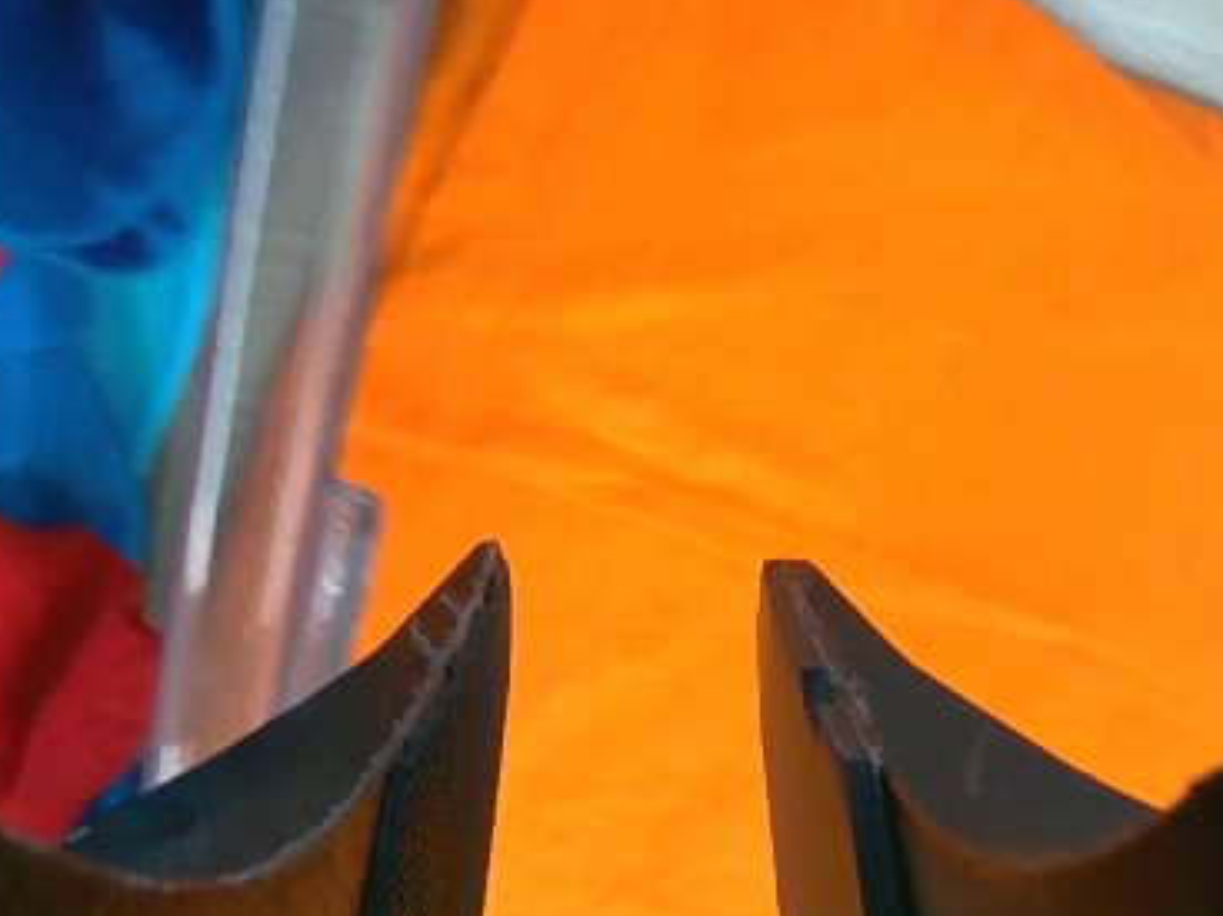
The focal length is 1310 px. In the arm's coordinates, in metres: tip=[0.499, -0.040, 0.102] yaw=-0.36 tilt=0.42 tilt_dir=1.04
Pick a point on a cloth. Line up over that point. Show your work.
Cloth: at (791, 251)
Spot straight below the gripper: (611, 302)
Gap right in the image ≈ 0.030 m
Gap up in the image ≈ 0.008 m
Image right, in the arm's axes = (cos(yaw), sin(yaw)) = (cos(-0.36), sin(-0.36)) = (0.936, -0.352)
Image up, in the arm's axes = (-sin(yaw), cos(yaw)) = (0.352, 0.936)
Move = gap right × image right + gap up × image up = 0.030 × (0.936, -0.352) + 0.008 × (0.352, 0.936) = (0.031, -0.003) m
New position = tip + move = (0.499, -0.040) + (0.031, -0.003) = (0.530, -0.043) m
Length of the move = √(0.031² + (-0.003)²) = 0.031 m
Lined up already (within 0.02 m)? 0.031 ≥ 0.02, so no
